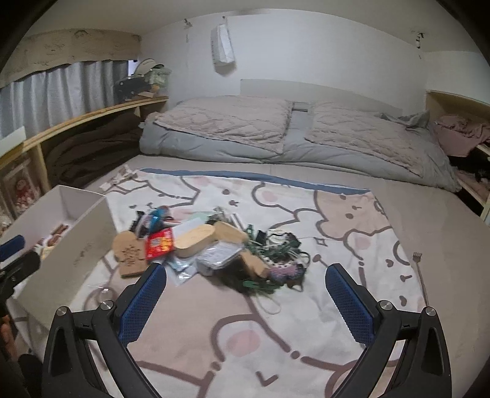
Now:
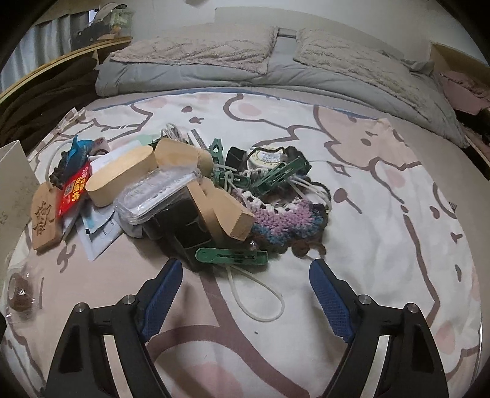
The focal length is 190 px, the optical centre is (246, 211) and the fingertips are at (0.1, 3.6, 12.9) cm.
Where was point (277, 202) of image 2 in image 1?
[280, 262]
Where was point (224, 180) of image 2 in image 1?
[255, 251]
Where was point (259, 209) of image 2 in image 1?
[271, 265]
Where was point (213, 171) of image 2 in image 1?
[249, 244]
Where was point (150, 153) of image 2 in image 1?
[213, 231]
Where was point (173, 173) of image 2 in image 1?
[229, 245]
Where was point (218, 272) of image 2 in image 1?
[251, 293]
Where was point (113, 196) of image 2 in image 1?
[193, 252]
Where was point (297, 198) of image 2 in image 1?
[291, 260]
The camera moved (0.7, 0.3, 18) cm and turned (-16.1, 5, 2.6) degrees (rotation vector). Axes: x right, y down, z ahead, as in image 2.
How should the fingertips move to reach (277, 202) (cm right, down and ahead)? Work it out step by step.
In image 1: (280, 262)
Lens distortion: too large to triangulate
Estimated depth ≈ 16.2 cm
Right of the camera = (x - centre x) · depth / focal length = (277 - 246) · 16.2 / 190 = 2.6 cm
Down from the camera = (y - centre y) · depth / focal length = (202 - 211) · 16.2 / 190 = -0.8 cm
From the fingertips = (right, down, depth) - fingertips = (2.6, -0.8, 16.2) - (0.1, 3.6, 12.9) = (2.5, -4.4, 3.3) cm
If I closed now, would that point be between the fingertips? no
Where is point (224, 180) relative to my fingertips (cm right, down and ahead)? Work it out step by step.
In image 1: (255, 251)
Lens distortion: too large to triangulate
Estimated depth ≈ 16.4 cm
Right of the camera = (x - centre x) · depth / focal length = (224 - 246) · 16.4 / 190 = -1.9 cm
Down from the camera = (y - centre y) · depth / focal length = (180 - 211) · 16.4 / 190 = -2.7 cm
From the fingertips = (right, down, depth) - fingertips = (-1.9, -2.7, 16.4) - (0.1, 3.6, 12.9) = (-2.0, -6.3, 3.5) cm
If I closed now, would that point be between the fingertips? no
